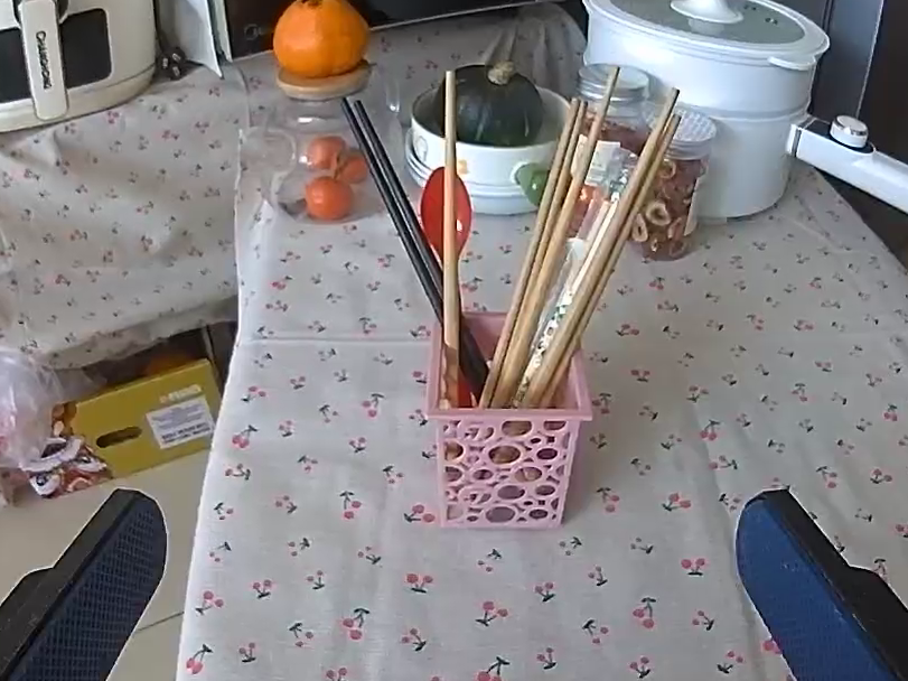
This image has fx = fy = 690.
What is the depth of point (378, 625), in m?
0.324
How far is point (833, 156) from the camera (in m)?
0.536
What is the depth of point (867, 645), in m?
0.066
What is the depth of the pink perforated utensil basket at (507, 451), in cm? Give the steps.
Real span ≈ 7.0 cm
Edge pixels: (435, 434), (577, 442)
Apparent span = sqrt((577 - 435)^2 + (442 - 434)^2) = 142 px
Depth = focal length * real span / apparent span = 690 * 7.0 / 142 = 34.0 cm
